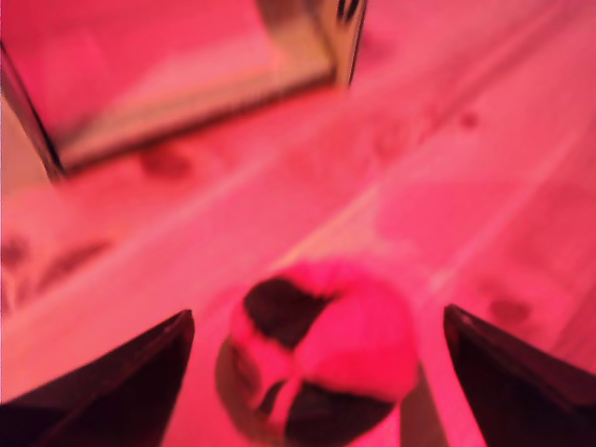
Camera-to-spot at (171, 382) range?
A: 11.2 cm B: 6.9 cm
A
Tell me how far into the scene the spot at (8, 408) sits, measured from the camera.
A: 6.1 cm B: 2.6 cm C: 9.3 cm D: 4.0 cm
A
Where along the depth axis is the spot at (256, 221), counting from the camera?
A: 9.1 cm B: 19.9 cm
B
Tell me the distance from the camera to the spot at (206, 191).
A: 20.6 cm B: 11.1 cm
A
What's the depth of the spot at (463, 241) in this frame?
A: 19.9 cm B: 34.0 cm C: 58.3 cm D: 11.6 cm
A
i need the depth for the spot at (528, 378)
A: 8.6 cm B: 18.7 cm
A
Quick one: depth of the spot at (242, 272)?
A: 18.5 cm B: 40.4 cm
A
